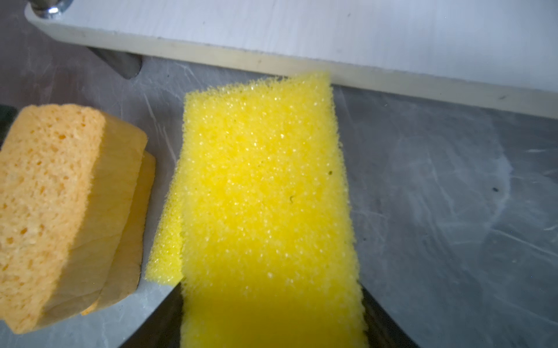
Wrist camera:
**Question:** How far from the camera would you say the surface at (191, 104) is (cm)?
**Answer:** 9.3 cm

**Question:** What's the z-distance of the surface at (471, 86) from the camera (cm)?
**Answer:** 9.3 cm

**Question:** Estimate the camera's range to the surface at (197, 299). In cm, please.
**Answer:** 7.2 cm

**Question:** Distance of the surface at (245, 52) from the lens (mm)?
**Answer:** 109 mm

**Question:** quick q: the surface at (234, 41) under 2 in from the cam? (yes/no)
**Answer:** No

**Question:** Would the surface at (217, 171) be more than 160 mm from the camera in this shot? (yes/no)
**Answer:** No

